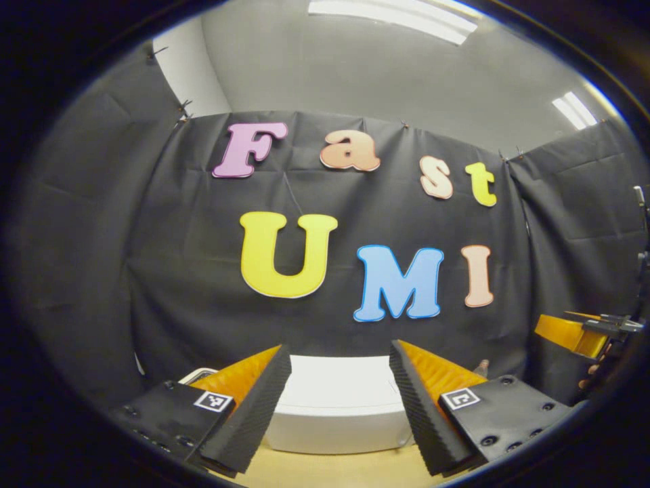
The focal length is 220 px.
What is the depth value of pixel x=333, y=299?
Approximately 0.721 m
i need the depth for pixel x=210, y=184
Approximately 0.759 m
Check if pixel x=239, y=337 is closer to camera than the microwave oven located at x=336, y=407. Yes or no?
No
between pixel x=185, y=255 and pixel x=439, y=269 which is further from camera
Pixel x=439, y=269
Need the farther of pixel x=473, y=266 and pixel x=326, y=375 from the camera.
Pixel x=473, y=266
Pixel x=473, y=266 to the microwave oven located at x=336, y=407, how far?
Approximately 0.823 m
